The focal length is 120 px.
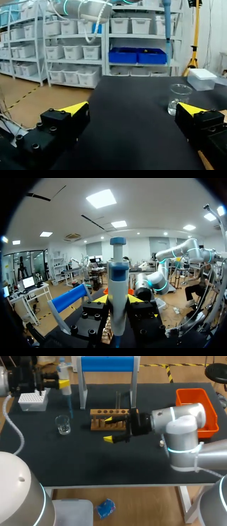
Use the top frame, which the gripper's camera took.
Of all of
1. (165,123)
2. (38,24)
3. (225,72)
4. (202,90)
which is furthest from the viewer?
(38,24)

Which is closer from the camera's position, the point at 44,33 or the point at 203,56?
the point at 44,33

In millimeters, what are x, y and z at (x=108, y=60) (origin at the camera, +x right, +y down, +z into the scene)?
(-86, -359, 1817)

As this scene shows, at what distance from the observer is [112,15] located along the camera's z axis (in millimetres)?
1835

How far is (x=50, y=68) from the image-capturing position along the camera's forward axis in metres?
2.191

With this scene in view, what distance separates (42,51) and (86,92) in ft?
4.517

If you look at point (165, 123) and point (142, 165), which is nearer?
point (142, 165)

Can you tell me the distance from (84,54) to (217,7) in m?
2.904

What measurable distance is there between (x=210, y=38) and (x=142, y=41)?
149.6 centimetres

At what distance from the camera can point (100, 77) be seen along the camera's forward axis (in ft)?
7.096

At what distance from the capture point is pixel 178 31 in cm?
178.6

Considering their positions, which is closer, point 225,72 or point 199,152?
point 199,152

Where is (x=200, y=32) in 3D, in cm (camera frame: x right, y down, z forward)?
(170.1, -97.3, 178.3)

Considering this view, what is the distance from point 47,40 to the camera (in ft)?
7.271

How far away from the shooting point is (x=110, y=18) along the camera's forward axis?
62.16 inches

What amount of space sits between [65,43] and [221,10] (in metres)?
3.510

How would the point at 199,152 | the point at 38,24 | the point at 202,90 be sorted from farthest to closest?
the point at 38,24, the point at 202,90, the point at 199,152

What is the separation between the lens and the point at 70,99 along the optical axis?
6.030 ft

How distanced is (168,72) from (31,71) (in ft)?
9.682

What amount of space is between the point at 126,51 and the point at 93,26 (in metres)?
0.692

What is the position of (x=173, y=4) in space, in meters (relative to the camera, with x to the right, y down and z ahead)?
(0.848, -1.143, 1.328)

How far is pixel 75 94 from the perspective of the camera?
1.992 metres

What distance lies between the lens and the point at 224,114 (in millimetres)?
170
